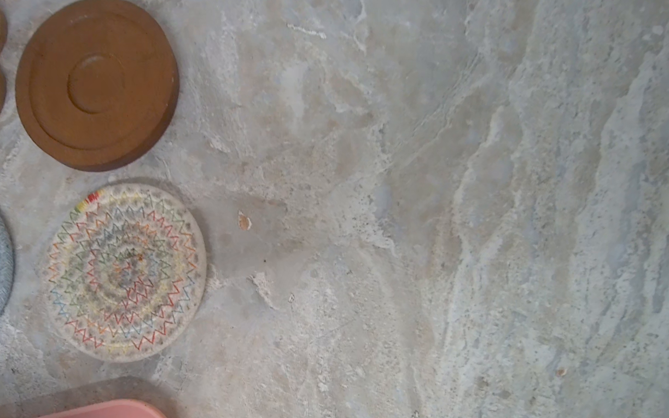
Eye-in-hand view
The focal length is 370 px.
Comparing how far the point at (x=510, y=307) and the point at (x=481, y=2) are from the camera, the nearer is the point at (x=510, y=307).
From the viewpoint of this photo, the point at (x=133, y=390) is 19.6 cm away.
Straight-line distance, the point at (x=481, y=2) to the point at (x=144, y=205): 24.9 cm.
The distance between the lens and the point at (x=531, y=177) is 25.8 cm.
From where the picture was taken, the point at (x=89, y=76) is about 23.7 cm away.
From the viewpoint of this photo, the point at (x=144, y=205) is 21.9 cm away.
